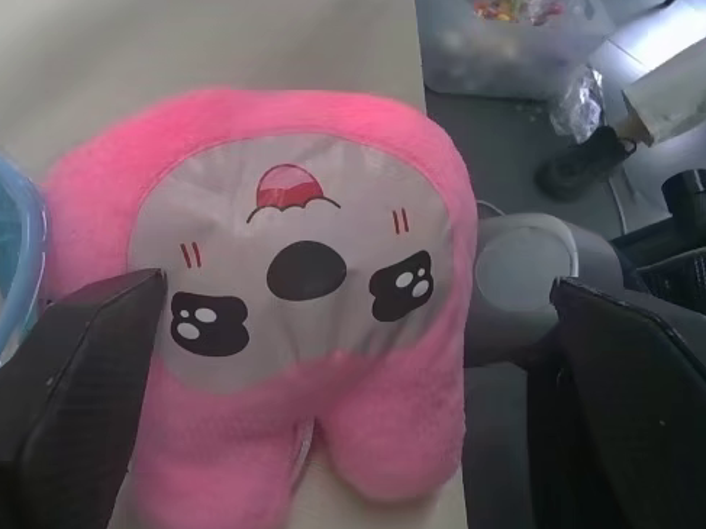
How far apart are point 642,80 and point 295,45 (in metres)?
1.131

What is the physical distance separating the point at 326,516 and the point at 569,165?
119.9 centimetres

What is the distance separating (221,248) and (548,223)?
274 mm

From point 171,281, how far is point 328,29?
5.72 inches

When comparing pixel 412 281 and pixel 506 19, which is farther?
pixel 506 19

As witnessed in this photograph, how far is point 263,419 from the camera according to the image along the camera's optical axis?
0.123 meters

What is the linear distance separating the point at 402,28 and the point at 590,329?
0.174m

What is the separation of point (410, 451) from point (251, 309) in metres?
0.056

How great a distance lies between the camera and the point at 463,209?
0.412 ft

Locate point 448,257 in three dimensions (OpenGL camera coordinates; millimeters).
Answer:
(21, 2, -126)

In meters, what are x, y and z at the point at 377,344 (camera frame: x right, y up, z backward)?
(0.005, -0.017, -0.126)

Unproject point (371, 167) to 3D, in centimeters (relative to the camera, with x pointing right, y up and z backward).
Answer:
(0.4, 2.0, -11.4)

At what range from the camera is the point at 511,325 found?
0.333m

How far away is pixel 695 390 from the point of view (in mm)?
69

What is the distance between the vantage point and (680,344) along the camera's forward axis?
73 mm

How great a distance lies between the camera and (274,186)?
0.112 metres

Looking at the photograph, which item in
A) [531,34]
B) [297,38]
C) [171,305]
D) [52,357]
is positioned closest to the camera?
[52,357]

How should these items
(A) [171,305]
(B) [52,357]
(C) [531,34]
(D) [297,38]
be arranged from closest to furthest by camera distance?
(B) [52,357] → (A) [171,305] → (D) [297,38] → (C) [531,34]

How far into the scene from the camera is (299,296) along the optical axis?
0.110 metres

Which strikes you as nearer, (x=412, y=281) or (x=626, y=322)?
(x=626, y=322)

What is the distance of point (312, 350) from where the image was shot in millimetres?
116

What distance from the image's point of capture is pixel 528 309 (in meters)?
0.326
